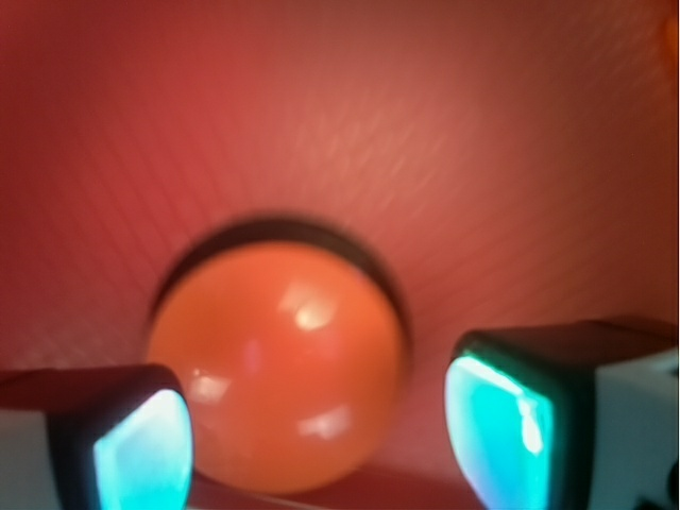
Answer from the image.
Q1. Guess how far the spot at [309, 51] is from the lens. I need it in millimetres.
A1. around 124 millimetres

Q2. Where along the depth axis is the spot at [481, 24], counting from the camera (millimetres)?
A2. around 128 millimetres

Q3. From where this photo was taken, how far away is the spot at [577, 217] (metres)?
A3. around 0.136 metres

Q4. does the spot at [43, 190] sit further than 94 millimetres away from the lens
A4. yes

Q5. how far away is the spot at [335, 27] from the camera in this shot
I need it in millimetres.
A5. around 124 millimetres

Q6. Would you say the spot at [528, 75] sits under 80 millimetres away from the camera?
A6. no

